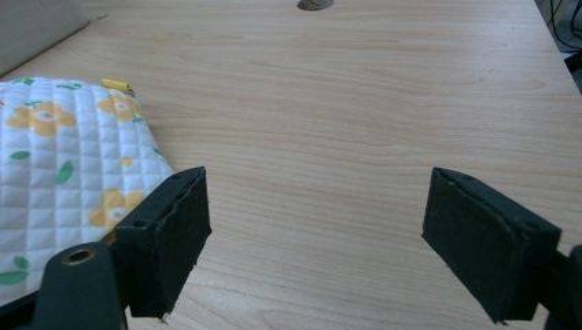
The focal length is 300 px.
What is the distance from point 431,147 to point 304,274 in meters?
0.122

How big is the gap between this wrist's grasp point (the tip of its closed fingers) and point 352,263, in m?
0.067

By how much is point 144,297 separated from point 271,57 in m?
0.286

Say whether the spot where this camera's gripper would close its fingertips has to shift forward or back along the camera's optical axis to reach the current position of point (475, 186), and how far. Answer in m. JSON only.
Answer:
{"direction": "back", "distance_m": 0.035}

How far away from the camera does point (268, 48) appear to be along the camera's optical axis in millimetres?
325

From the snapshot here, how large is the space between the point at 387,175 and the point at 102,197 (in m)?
0.176

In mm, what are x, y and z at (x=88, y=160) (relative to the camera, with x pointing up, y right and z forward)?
(3, -122, 179)

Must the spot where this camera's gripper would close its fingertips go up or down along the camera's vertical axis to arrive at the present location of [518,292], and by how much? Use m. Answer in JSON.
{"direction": "down", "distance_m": 0.020}

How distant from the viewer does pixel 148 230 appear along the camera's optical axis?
0.203ft

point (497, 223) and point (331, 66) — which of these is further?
point (331, 66)

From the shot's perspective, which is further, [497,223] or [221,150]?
[221,150]

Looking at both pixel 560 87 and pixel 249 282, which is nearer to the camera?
pixel 249 282

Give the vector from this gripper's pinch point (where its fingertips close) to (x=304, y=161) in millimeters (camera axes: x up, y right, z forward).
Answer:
(9, 1, 96)

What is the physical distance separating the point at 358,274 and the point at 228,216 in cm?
8.4

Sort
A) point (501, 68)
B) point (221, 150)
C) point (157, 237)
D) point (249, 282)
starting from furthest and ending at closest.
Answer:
1. point (501, 68)
2. point (221, 150)
3. point (249, 282)
4. point (157, 237)

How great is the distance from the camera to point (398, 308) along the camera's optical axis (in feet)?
0.456

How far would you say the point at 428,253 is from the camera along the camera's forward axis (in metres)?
0.155

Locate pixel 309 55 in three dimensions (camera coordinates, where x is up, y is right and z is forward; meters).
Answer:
(0.111, 0.019, 0.305)

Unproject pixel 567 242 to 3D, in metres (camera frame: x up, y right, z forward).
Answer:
(-0.039, 0.140, 0.150)

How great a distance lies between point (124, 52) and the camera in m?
0.363

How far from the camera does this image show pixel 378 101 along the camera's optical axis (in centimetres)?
24.3

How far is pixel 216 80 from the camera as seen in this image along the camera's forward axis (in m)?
0.294

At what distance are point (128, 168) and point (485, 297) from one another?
0.640 ft

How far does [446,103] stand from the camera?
23.1cm

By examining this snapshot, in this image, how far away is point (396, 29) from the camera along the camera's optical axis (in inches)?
12.63

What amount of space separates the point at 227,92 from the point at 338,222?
0.168 m

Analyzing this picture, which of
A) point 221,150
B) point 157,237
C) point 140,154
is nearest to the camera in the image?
point 157,237
